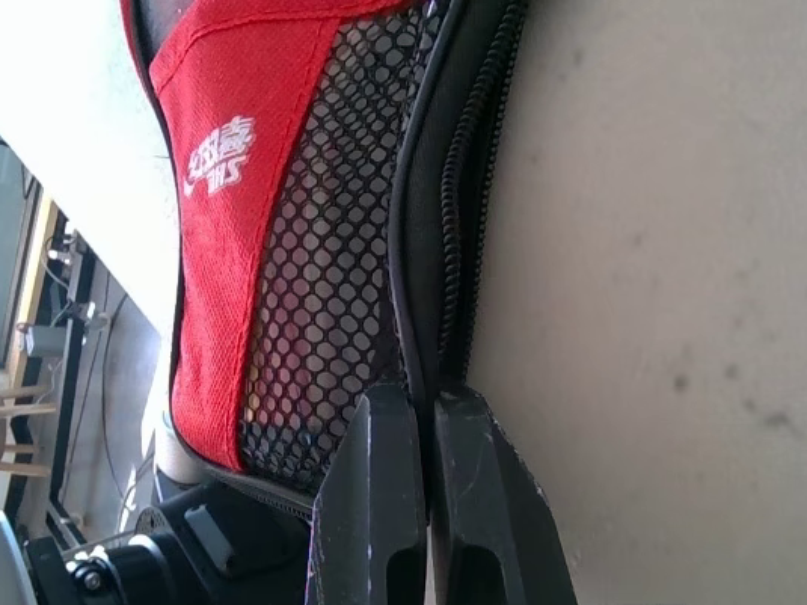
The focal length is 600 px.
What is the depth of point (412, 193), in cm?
11.1
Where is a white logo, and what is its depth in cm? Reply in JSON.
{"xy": [217, 162], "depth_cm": 14.5}
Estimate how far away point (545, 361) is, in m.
0.116
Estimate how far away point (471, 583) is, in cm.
8.0
